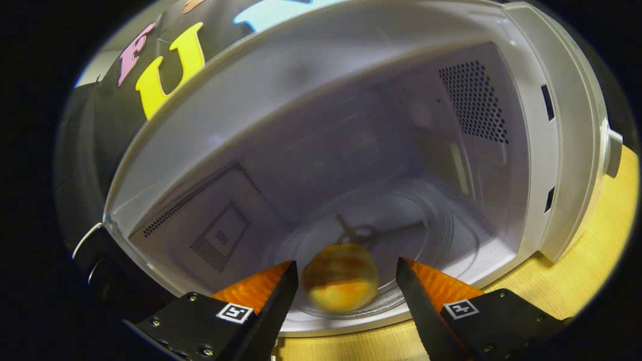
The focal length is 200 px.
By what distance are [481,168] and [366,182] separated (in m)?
0.186

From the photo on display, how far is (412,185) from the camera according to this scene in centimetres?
23.6

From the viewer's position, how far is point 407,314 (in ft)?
0.365

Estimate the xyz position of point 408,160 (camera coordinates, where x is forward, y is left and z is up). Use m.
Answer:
(0.258, -0.120, 0.033)

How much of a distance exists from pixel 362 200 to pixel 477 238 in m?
0.161

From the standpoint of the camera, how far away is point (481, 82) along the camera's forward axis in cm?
7.1

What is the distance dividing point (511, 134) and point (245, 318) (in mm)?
166

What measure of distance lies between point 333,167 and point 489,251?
226mm

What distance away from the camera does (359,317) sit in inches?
4.80

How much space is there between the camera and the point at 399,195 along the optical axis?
9.22 inches

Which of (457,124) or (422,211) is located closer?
(457,124)

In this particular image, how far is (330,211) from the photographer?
28.1 centimetres

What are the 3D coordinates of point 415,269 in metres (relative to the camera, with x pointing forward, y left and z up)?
(0.107, -0.059, -0.066)

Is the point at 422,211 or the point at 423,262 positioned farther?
the point at 422,211

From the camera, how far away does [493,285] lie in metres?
0.106

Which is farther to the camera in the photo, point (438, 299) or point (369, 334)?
point (369, 334)

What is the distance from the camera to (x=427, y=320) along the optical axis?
0.063 m
